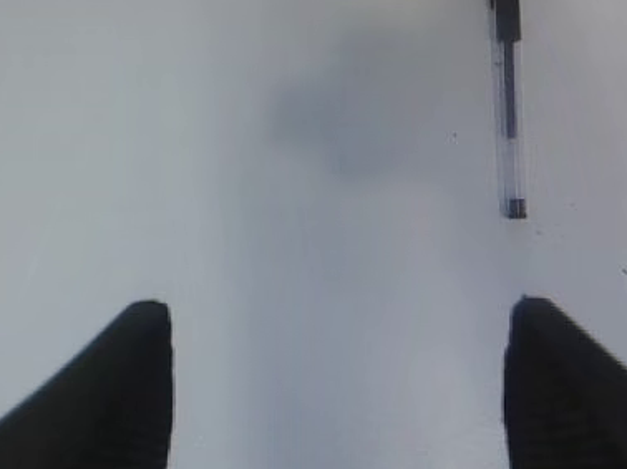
The camera's distance to the spot at pixel 65,125 comes out to 336 mm.
In this image, the depth of the spot at pixel 188,37 is roughly 347 mm.
Relative to the camera, the spot at pixel 402,203 sits at a depth of 364 mm.
The distance from the camera to the spot at pixel 578,90 is 384 mm.
The spot at pixel 543,234 lies at roughly 377 mm from the camera.
Relative to the camera, the spot at pixel 438,234 sits at a depth of 366 mm.
From the viewpoint of this photo, the spot at pixel 238,468 is 344 mm away.
